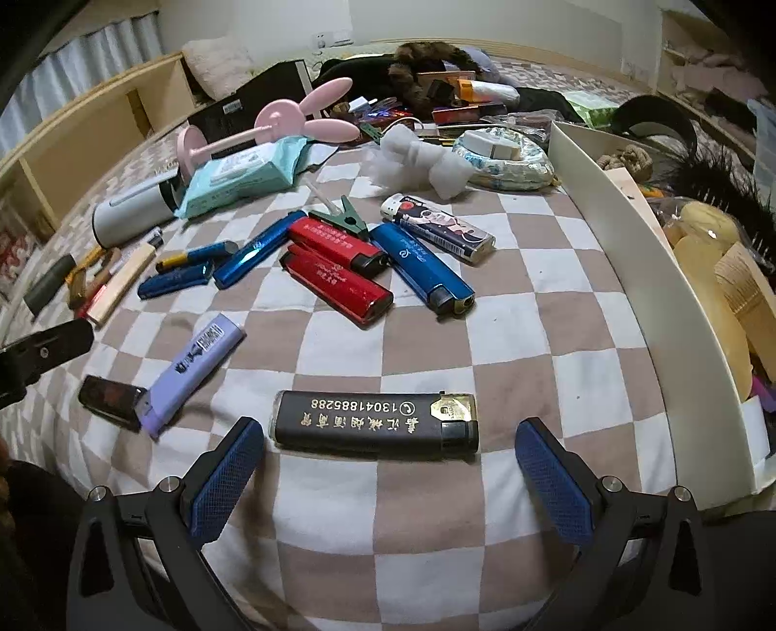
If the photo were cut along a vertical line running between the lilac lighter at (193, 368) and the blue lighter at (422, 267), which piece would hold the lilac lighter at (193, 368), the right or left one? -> left
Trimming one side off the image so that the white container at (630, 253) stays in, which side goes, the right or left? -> left
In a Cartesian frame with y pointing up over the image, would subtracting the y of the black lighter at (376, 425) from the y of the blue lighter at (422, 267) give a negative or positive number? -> positive
